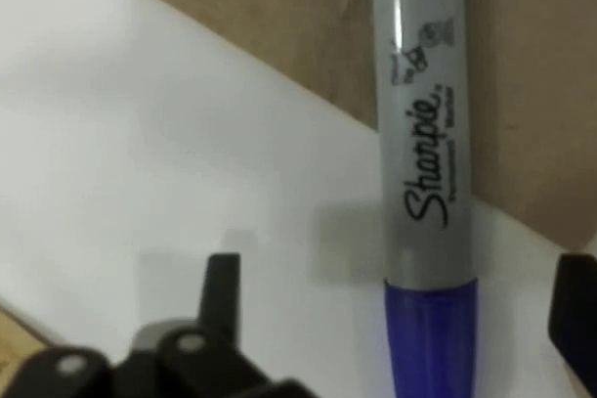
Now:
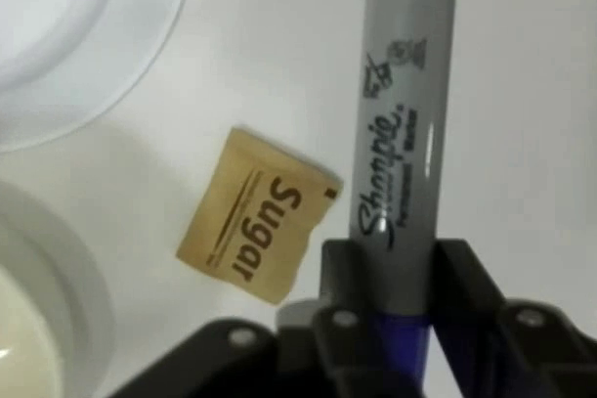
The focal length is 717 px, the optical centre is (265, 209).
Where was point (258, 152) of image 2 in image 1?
[5, 333]
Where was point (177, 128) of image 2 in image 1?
out of view
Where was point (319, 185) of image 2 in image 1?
hidden
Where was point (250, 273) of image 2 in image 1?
out of view
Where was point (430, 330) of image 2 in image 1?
moved
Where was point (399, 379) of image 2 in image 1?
on the gripper
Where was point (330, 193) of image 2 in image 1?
out of view
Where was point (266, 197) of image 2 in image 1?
hidden
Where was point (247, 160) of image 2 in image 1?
out of view
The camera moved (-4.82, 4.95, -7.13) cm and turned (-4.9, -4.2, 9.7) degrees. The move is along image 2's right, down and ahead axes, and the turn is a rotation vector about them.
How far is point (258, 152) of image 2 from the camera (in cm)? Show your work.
Same point in image 1: (5, 333)
Lens distortion: small
Corrected for the turn = (5, 333) rotated by (4.9, 4.2, -9.7) degrees = (84, 305)
Parallax in x = 84 - 258 = -174 px
Pixels from centre = 84 - 265 = -181 px
Depth = (focal length × move right - pixels from centre × move ahead) / parallax = (717 × (-4.82) - (-181) × (-7.13)) / (-174) = (-3455.94 - 1290.53) / (-174) = -4746.47 / (-174) = 27.3 cm
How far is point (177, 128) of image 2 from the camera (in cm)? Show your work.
Same point in image 1: out of view, so can't triangulate
Depth by eye ≈ 27.5 cm
